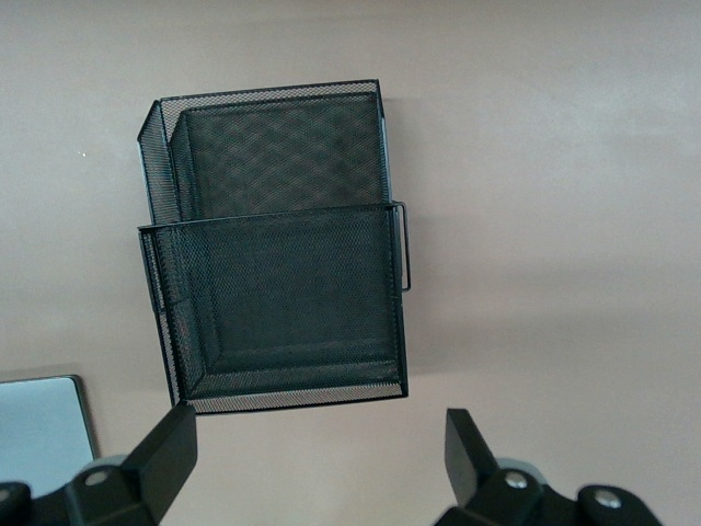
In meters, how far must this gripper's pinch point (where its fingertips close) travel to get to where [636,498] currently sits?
0.102

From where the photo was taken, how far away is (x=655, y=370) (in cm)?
59.1

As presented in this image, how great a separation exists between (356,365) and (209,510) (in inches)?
13.62

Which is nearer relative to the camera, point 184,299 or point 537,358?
point 184,299

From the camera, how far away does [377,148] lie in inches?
21.08

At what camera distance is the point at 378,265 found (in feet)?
1.809

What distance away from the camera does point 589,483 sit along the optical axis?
2.044ft

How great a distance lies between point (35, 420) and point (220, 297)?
32.7 cm

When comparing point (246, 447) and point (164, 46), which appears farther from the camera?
point (246, 447)

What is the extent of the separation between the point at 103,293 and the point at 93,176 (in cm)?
15.4

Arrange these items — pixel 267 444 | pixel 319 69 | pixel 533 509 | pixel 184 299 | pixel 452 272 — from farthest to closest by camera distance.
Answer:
pixel 267 444
pixel 452 272
pixel 319 69
pixel 184 299
pixel 533 509

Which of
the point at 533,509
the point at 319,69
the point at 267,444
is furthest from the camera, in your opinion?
the point at 267,444

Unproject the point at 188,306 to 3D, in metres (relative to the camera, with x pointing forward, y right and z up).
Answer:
(0.494, -0.192, -0.049)

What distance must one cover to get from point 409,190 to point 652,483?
56.7 cm

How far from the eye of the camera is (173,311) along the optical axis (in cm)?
45.1

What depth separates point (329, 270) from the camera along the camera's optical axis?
555 mm

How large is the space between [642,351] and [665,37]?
1.327 ft

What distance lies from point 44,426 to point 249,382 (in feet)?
1.153

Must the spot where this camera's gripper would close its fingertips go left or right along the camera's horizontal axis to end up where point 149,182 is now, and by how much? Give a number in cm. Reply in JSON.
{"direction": "left", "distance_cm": 19.4}

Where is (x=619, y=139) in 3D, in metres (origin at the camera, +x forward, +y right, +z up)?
(0.535, 0.339, 0.159)

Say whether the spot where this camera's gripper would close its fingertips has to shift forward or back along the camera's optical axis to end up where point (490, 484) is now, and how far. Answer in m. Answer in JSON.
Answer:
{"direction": "back", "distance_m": 0.059}

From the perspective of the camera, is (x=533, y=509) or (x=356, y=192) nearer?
(x=533, y=509)

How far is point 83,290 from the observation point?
0.569 metres

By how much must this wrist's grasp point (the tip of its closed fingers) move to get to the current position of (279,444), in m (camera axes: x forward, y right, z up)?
(0.446, -0.095, -0.200)

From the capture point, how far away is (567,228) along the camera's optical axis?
0.555 metres

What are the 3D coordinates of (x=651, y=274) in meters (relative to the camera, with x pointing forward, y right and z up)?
(0.566, 0.401, -0.013)

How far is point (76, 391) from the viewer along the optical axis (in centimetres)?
58.6
